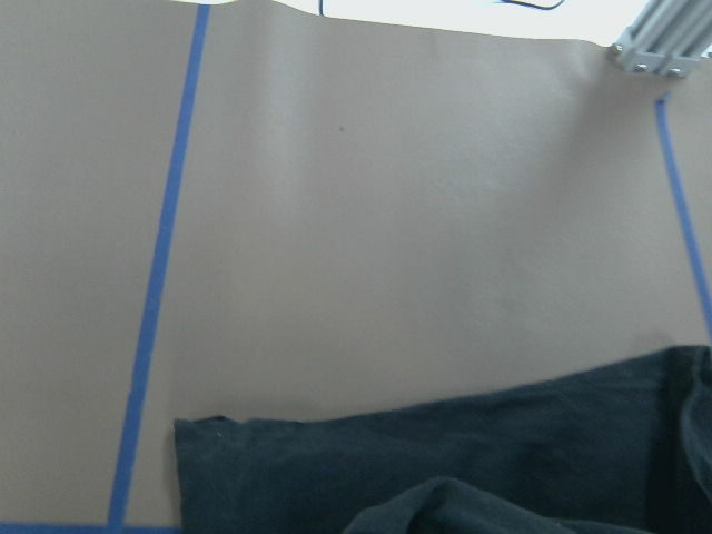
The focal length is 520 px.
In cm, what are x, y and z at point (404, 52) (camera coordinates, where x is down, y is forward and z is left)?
(-18.7, 44.6, -4.1)

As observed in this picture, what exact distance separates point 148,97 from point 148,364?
0.21 meters

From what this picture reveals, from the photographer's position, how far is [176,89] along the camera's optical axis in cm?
40.5

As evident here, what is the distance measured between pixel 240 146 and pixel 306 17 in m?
0.14

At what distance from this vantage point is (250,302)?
0.35m

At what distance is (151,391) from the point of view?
320 mm

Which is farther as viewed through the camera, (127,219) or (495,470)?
(127,219)

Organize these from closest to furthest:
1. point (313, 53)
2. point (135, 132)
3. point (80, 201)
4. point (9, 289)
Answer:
1. point (9, 289)
2. point (80, 201)
3. point (135, 132)
4. point (313, 53)

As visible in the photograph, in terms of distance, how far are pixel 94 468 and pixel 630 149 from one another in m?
0.46

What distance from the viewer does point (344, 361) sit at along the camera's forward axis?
34.1cm

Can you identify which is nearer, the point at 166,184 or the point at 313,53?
the point at 166,184

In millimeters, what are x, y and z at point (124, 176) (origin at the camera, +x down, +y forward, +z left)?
(-68, 373, 168)

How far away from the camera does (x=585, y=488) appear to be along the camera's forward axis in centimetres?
31.9

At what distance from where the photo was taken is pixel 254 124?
0.40m

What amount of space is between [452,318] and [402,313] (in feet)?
0.12

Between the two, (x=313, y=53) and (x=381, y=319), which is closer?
(x=381, y=319)

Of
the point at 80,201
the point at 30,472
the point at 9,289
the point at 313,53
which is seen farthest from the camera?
the point at 313,53

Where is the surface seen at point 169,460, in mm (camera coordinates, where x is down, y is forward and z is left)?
(113, 307, 111)

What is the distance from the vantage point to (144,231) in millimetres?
359

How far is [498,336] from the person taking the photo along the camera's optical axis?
35.7 cm

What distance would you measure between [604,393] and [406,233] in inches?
6.80

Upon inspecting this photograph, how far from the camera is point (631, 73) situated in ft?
1.52

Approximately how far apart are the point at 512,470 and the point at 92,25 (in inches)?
18.08
